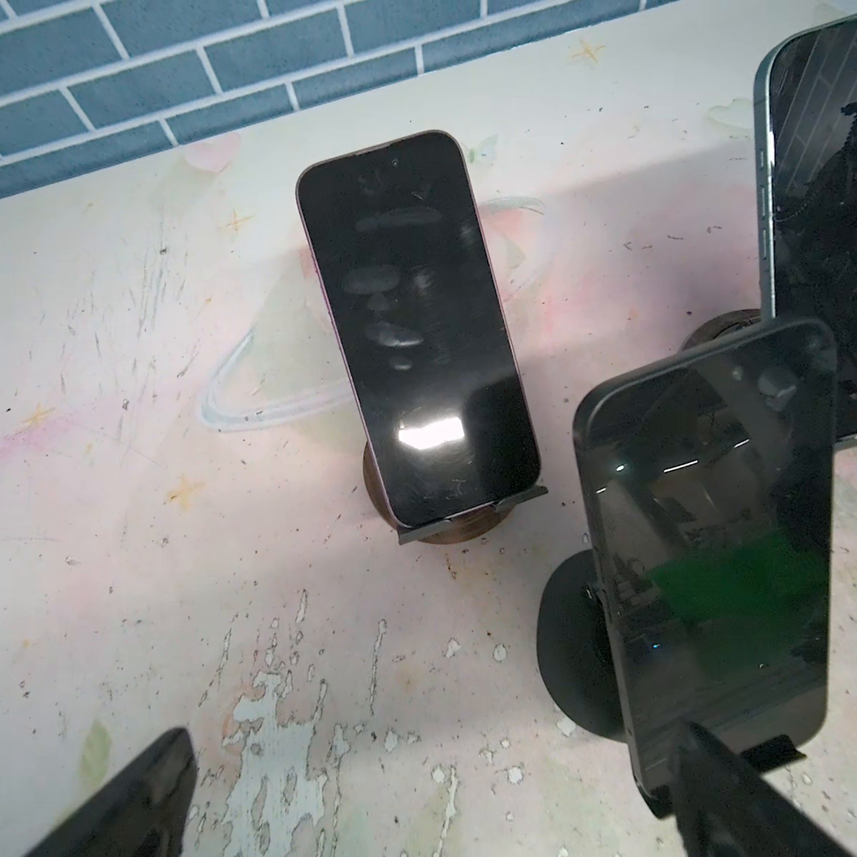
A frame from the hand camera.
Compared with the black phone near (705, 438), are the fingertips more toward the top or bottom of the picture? bottom
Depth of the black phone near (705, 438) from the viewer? 12.5 cm
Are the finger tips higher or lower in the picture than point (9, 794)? higher
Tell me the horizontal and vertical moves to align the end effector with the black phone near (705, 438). 7.4 cm to the right, then 3.8 cm up
